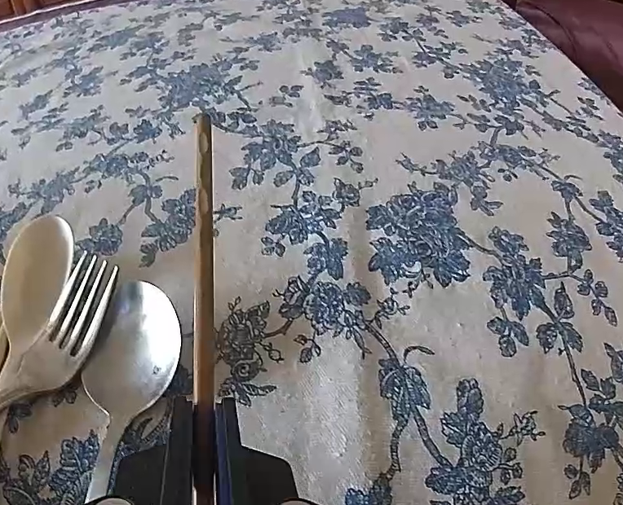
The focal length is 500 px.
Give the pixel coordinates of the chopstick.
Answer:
[204, 263]

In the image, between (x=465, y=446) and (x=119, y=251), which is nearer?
(x=465, y=446)

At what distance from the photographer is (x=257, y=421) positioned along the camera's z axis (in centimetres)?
16.2

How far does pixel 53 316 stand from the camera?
0.18 meters

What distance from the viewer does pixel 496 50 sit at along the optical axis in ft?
1.30

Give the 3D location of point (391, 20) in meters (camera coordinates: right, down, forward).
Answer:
(0.086, -0.221, 0.445)

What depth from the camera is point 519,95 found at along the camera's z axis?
13.19 inches

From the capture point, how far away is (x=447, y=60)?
0.38 m

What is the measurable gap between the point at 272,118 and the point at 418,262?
5.64 inches

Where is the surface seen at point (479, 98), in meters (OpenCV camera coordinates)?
(0.121, -0.107, 0.328)

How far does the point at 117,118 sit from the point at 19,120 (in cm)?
9.8

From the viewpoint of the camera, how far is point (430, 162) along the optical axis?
0.27 meters

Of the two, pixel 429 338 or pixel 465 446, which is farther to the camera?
pixel 429 338

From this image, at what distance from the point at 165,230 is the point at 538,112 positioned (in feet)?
0.85

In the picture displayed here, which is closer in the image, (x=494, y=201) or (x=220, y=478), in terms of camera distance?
(x=220, y=478)

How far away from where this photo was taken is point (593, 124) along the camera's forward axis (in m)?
0.31

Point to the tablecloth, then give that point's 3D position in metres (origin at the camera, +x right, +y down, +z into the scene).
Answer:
(451, 247), at (0.064, -0.003, 0.222)

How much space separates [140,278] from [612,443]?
205mm

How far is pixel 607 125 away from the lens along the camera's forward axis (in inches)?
12.25
